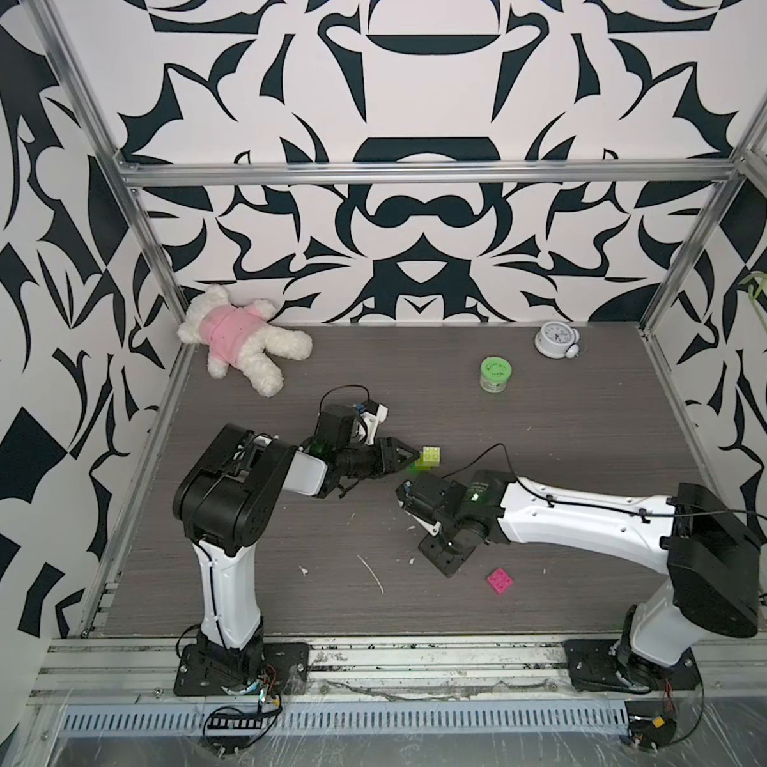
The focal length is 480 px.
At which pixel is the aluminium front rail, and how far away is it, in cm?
(71, 671), 76.5 cm
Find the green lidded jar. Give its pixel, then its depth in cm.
(495, 371), 108.0 cm
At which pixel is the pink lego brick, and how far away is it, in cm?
(499, 581), 82.1 cm
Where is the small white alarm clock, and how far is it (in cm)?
(558, 339), 115.6 cm
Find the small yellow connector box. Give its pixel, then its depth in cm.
(648, 723), 71.6 cm
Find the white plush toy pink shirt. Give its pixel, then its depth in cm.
(233, 334), 108.0 cm
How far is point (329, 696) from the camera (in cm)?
73.4
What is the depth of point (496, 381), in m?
1.073
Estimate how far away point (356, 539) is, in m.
0.889
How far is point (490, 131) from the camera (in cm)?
90.4
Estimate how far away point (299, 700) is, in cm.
72.7
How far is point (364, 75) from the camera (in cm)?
83.1
